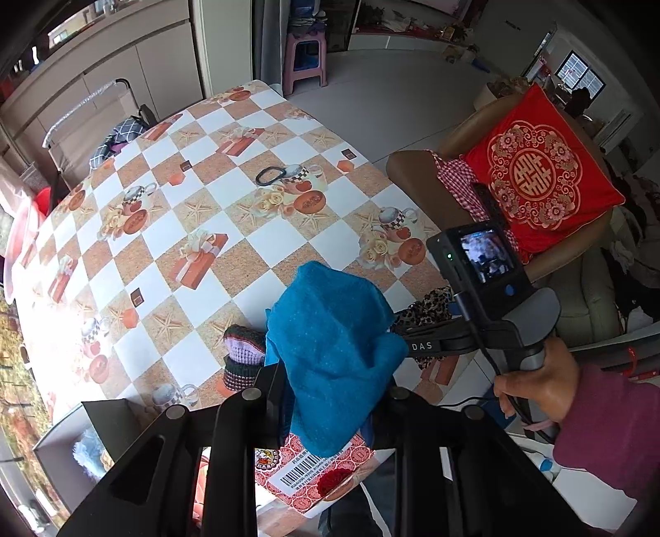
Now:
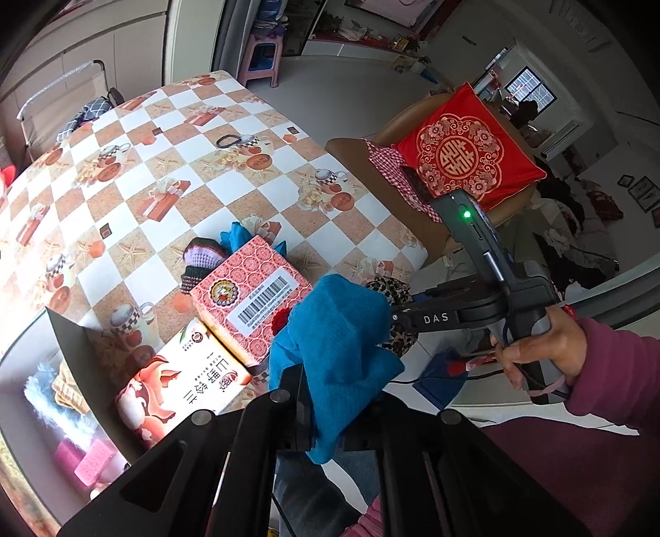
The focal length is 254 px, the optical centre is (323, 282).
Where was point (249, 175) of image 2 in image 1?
[298, 222]
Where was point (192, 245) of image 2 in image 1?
[231, 334]
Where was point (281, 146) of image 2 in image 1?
[336, 177]
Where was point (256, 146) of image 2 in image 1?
[305, 181]
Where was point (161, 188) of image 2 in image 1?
[194, 245]
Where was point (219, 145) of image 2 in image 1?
[259, 181]
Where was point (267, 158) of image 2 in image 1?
[319, 197]
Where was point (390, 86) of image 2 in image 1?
[444, 79]
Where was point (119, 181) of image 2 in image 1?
[146, 234]
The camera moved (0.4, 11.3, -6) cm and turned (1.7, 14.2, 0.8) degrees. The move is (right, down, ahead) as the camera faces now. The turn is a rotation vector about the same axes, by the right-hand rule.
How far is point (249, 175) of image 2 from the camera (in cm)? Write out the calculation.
Same point in image 1: (298, 222)
Lens distortion: too large to triangulate
Depth ≈ 40.6 cm
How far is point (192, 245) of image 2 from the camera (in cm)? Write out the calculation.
Same point in image 1: (231, 334)
Lens distortion: too large to triangulate
Depth ≈ 28.6 cm
